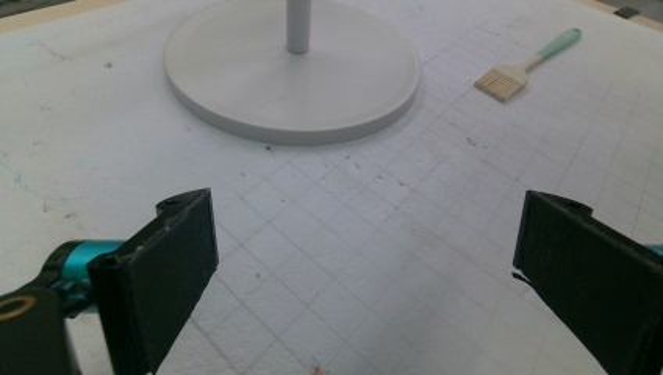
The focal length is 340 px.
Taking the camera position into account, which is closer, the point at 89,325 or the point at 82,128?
the point at 89,325

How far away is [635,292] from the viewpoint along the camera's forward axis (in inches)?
2.42

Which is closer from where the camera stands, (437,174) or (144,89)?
(437,174)

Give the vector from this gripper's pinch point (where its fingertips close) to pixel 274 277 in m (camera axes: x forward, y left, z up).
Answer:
(0.054, 0.038, -0.037)

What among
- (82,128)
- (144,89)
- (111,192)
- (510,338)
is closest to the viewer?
(510,338)

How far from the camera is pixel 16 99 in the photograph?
0.227 metres

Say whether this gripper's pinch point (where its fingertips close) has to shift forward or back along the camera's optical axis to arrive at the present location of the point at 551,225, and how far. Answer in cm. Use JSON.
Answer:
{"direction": "back", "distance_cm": 3.0}

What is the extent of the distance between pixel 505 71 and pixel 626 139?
0.109 m

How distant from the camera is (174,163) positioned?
20.6 cm

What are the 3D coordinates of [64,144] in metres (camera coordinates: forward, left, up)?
(0.207, 0.164, 0.026)

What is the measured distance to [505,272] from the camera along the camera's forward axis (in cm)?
18.2

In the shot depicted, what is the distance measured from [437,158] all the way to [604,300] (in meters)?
0.171

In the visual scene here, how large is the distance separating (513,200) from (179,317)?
0.207 metres

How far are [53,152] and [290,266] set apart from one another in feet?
0.529

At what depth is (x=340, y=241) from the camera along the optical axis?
0.184 metres

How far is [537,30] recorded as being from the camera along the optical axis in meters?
0.384

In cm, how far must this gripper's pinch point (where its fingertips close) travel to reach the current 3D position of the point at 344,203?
8.7

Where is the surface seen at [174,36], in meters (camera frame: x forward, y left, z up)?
(0.275, 0.129, 0.123)

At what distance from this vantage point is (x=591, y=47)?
37.2 cm

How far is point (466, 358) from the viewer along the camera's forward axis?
0.152m

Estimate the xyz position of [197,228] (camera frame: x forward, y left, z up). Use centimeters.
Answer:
(8.3, 3.3, -1.0)

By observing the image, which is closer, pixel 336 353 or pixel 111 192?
pixel 336 353

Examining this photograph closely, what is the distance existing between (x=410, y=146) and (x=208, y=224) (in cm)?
17.7

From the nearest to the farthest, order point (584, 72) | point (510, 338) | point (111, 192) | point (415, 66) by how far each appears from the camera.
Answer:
point (510, 338), point (111, 192), point (415, 66), point (584, 72)

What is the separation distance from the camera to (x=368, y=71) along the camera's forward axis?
0.274 metres

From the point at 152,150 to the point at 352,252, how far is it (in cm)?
13.9

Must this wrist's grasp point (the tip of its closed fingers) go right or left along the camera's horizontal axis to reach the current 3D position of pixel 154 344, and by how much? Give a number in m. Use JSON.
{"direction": "left", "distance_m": 0.044}
